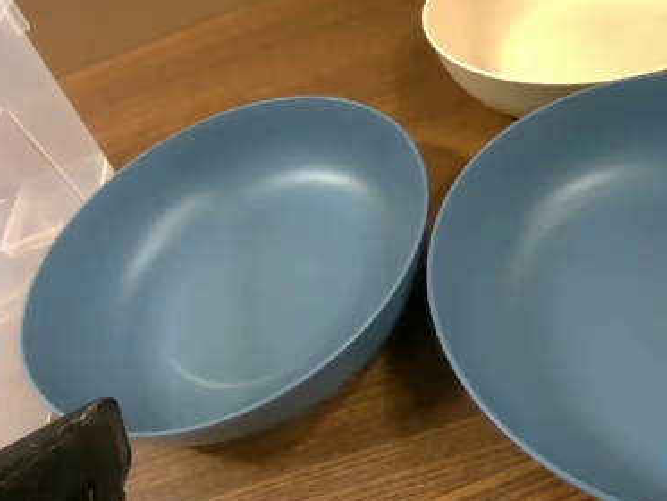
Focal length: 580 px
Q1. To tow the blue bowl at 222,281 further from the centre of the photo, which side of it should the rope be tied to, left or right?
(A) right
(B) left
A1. (B) left

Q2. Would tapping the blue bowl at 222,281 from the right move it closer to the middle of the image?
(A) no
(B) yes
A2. (A) no

